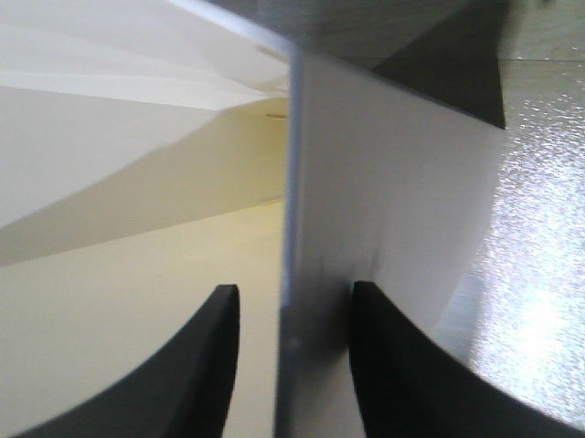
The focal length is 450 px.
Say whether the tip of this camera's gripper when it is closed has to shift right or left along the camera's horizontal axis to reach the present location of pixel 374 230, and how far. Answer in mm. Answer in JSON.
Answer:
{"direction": "right", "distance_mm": 22}

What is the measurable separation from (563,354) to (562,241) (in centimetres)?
13.9

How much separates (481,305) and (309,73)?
0.554 metres

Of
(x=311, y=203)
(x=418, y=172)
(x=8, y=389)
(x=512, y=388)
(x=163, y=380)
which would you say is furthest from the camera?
(x=512, y=388)

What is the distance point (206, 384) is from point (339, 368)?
4.9cm

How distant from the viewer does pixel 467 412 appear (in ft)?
0.210

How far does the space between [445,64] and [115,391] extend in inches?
22.11

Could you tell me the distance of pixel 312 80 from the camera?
86 millimetres

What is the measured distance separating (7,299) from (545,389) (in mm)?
598

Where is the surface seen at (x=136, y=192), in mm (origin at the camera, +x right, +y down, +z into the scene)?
(-147, -10, 422)

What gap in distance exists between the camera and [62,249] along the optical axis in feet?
1.333

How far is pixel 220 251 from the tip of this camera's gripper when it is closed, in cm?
31.7

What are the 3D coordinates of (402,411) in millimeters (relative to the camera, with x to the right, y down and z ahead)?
(18, 34, 74)

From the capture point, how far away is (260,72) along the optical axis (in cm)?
18.9

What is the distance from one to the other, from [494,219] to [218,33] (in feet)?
1.598

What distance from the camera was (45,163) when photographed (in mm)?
371

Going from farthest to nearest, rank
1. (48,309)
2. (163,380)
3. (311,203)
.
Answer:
(48,309) → (311,203) → (163,380)

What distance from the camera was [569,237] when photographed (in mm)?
520

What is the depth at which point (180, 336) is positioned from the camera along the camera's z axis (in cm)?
8.8

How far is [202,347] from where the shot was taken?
0.085 metres

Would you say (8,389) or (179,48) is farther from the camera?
(8,389)

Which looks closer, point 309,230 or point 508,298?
point 309,230

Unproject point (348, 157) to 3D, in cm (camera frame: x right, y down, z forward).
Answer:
(1.3, -1.1, 10.5)

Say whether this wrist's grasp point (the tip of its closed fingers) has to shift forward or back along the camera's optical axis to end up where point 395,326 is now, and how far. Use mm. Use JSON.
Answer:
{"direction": "back", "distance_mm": 28}

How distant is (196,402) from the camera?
0.242 feet

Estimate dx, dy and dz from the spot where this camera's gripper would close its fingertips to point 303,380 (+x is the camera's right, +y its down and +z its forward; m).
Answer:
(0.002, 0.010, -0.018)

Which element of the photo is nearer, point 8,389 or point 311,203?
point 311,203
